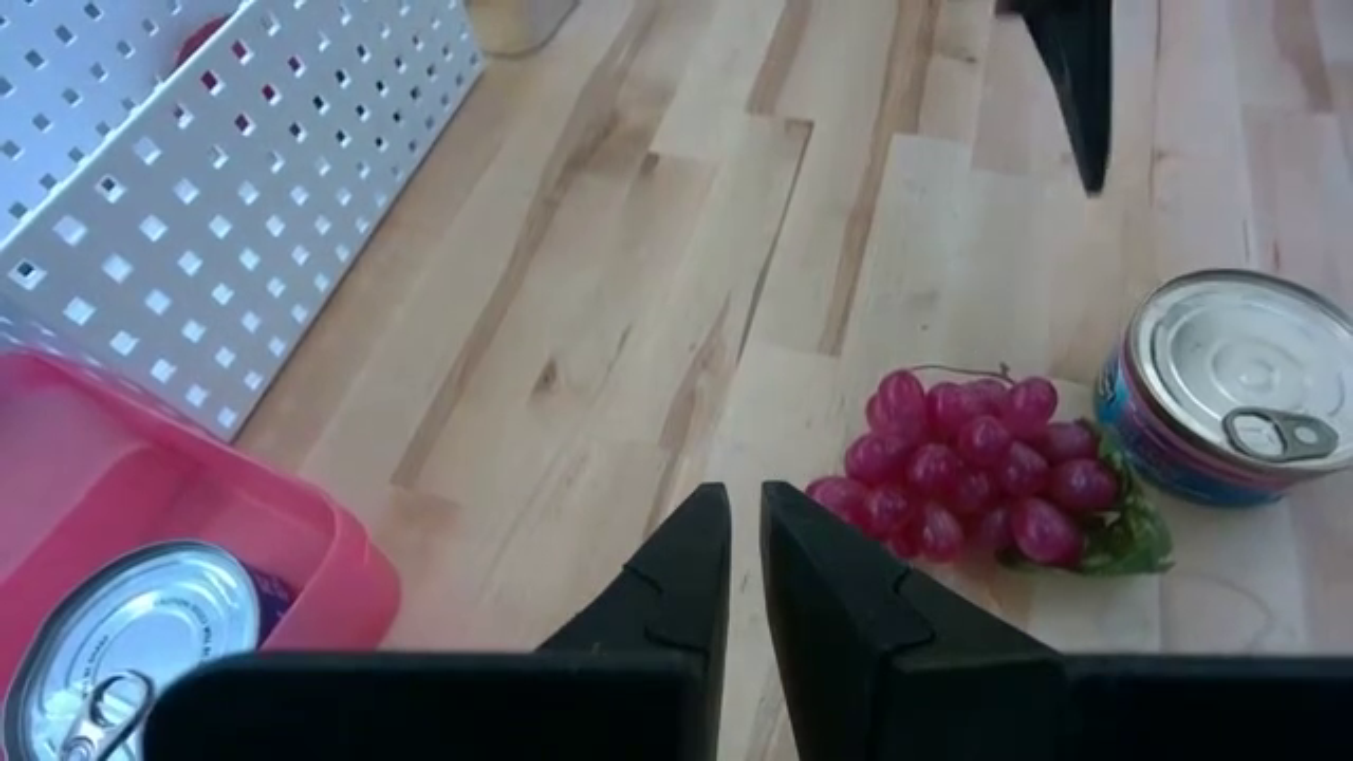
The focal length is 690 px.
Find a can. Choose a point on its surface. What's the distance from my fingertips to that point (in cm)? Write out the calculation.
Where the fingertips would meet: pixel (745, 506), depth ≈ 11.0 cm
Can: pixel (1222, 387), depth ≈ 24.5 cm
Forward = object depth - fingertip depth = 24.5 - 11.0 = 13.5 cm
Right of the fingertips ≈ 18.5 cm
Down from the fingertips ≈ -1.9 cm
Distance = sqrt(forward^2 + right^2 + down^2) = sqrt(13.5^2 + 18.5^2 + (-1.9)^2) = 23.0 cm
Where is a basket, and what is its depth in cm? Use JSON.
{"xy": [204, 176], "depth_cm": 27.2}
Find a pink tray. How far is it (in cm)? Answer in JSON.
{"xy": [119, 483], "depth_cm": 30.8}
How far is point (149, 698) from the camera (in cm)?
23.0
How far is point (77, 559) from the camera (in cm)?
29.1
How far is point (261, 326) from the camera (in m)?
0.31
